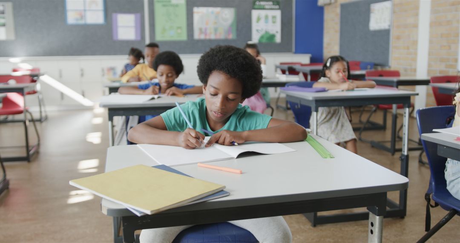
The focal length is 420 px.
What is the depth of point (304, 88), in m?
2.754
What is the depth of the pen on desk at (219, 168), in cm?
106.9
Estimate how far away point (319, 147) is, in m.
1.308
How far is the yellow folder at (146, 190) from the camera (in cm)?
88.7
